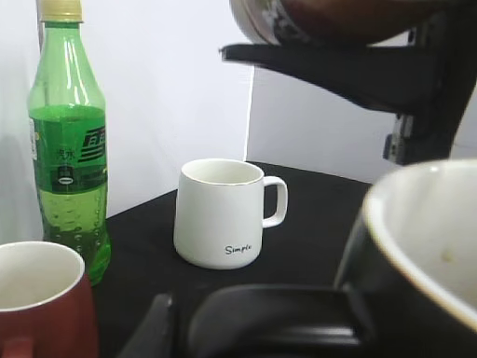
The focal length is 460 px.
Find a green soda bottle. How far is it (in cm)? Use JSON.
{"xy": [70, 138], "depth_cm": 35.9}
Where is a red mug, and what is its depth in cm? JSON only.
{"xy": [20, 333], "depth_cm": 24.7}
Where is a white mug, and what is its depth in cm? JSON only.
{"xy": [221, 212], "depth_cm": 44.2}
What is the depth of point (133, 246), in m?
0.50
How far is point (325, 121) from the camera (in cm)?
79.0
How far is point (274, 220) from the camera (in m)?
0.55
